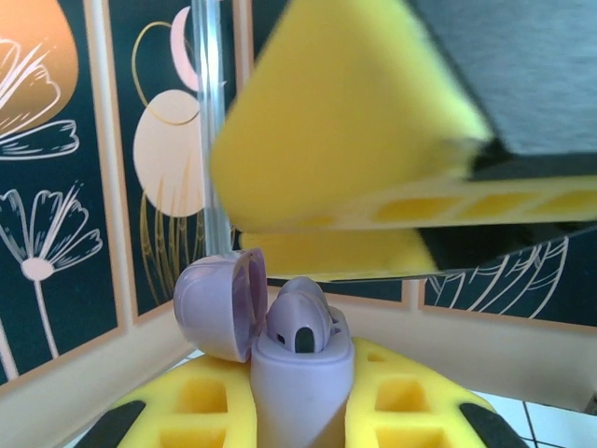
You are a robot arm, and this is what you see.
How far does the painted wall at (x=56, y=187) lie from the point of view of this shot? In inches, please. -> The distance between the lens and the painted wall at (x=56, y=187) is 20.3 in.
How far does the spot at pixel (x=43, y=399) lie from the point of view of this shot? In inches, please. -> The distance between the lens and the spot at pixel (x=43, y=399) is 20.1 in.
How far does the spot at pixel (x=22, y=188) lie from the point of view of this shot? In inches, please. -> The distance between the lens and the spot at pixel (x=22, y=188) is 18.7 in.
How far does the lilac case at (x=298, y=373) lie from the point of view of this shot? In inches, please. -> The distance between the lens and the lilac case at (x=298, y=373) is 2.5 in.
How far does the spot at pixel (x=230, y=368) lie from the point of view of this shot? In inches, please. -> The distance between the lens and the spot at pixel (x=230, y=368) is 2.9 in.
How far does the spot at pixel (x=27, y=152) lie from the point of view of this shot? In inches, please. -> The distance between the lens and the spot at pixel (x=27, y=152) is 18.8 in.
